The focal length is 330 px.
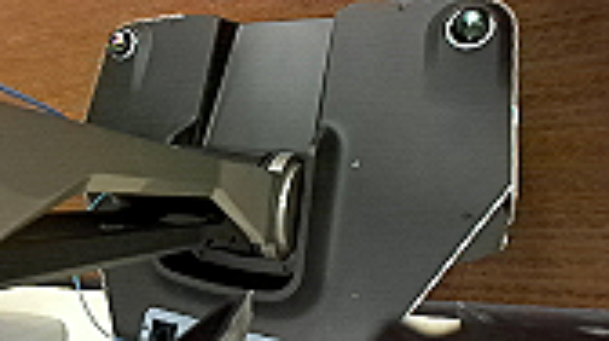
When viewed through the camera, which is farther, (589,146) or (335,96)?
(589,146)

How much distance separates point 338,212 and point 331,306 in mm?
113

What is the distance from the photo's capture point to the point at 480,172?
379 mm

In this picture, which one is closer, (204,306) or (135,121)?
(204,306)

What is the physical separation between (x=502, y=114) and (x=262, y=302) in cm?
36.6

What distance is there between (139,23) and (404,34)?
450mm

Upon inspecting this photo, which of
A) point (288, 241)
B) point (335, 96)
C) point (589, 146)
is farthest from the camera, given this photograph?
point (589, 146)

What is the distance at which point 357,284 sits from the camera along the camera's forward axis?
0.394 meters

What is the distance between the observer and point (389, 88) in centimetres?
42.9

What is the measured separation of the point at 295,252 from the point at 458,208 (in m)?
0.198

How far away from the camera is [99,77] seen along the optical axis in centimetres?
57.5

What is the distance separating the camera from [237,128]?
0.509 metres

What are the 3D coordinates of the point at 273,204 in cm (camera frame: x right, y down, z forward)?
(-3.1, 3.5, 33.5)

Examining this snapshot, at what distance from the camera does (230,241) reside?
311 mm

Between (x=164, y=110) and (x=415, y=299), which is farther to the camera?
(x=164, y=110)

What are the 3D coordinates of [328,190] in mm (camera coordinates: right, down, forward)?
(31, 25, 417)

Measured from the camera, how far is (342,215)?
0.410m

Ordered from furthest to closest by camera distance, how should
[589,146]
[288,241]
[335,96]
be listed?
[589,146]
[335,96]
[288,241]

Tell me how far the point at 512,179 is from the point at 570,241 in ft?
0.993

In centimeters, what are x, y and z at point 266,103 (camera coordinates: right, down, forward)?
(-5.8, -10.4, 50.5)

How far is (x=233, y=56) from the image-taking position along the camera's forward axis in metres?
0.549

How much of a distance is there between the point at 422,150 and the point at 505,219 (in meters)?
0.121

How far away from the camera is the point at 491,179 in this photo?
0.374m
